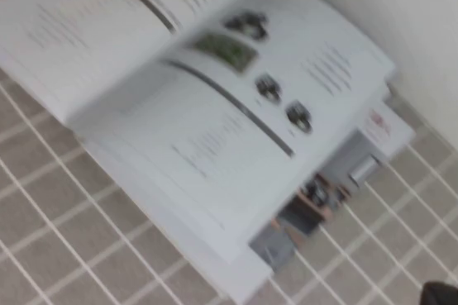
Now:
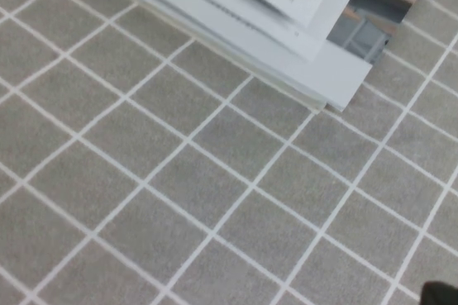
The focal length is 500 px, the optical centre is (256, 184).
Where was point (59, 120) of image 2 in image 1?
[36, 280]
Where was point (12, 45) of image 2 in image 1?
[16, 209]
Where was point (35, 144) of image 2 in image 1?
[16, 298]
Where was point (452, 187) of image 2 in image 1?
out of view
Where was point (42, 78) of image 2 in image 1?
[31, 242]
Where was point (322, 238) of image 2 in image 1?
out of view
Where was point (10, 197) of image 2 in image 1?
out of view
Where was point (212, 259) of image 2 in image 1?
out of view
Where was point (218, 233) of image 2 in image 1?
out of view
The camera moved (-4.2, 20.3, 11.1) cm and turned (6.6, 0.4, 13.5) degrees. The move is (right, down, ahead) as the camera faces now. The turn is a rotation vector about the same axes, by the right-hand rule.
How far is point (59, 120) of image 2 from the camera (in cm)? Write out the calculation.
Same point in image 1: (36, 280)
Lens distortion: small
Without the rotation = (36, 280) rotated by (-6.6, -0.4, -13.5) degrees = (60, 393)
Shift in y = 393 − 120 = 273 px
Pixels from centre = 393 − 184 = 209 px
Depth = (focal length × move down − pixels from centre × move ahead) / shift = (500 × 20.3 − 209 × 11.1) / 273 = (10150 − 2319.9) / 273 = 7830.1 / 273 = 28.7 cm
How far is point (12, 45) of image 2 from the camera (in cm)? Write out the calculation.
Same point in image 1: (16, 209)
Lens distortion: small
Without the rotation = (16, 209) rotated by (-6.6, -0.4, -13.5) degrees = (27, 324)
Shift in y = 324 − 45 = 279 px
Pixels from centre = 324 − 184 = 140 px
Depth = (focal length × move down − pixels from centre × move ahead) / shift = (500 × 20.3 − 140 × 11.1) / 279 = (10150 − 1554) / 279 = 8596 / 279 = 30.8 cm
